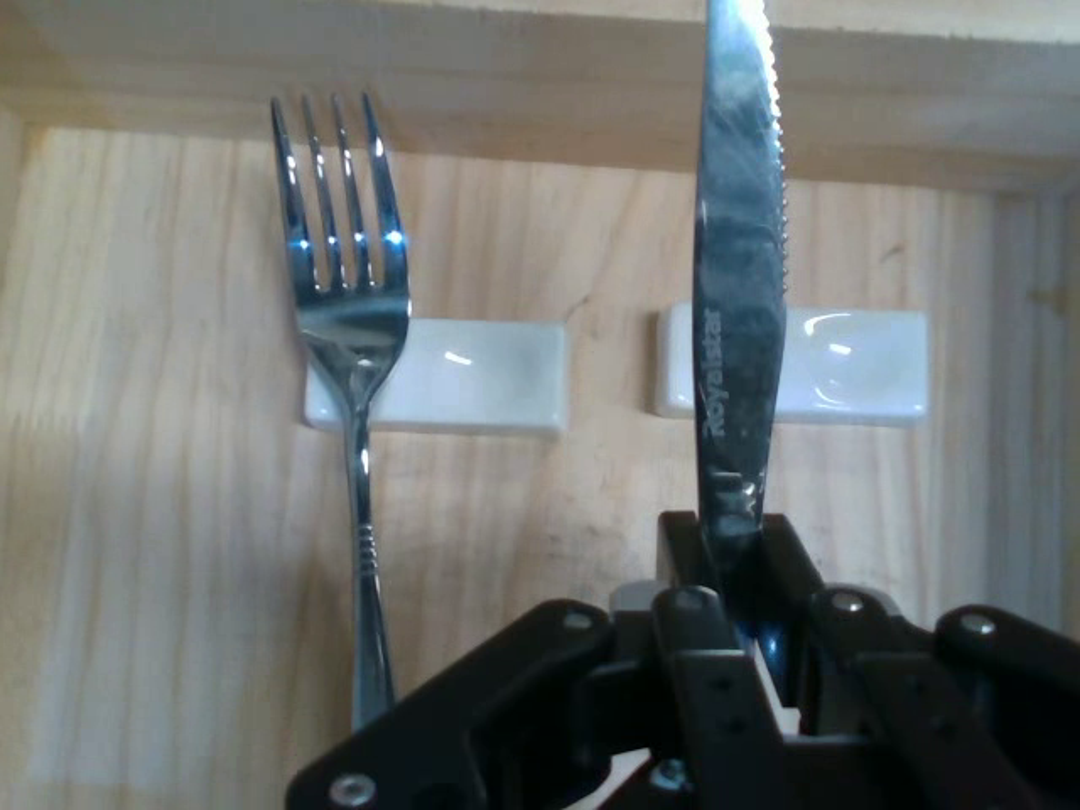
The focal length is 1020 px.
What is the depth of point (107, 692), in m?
0.300
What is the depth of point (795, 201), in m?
0.319
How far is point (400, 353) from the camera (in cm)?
29.4
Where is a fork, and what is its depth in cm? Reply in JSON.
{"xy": [355, 324], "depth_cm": 29.2}
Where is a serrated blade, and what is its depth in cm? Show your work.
Pixel: (739, 169)
Edge pixels: (694, 290), (782, 290)
Size in the image = 782 - 694 = 88 px
Actual size: about 1.4 cm
Distance from the camera = focal length * actual size / size in the image = 1020 * 1.4 / 88 = 16.2 cm
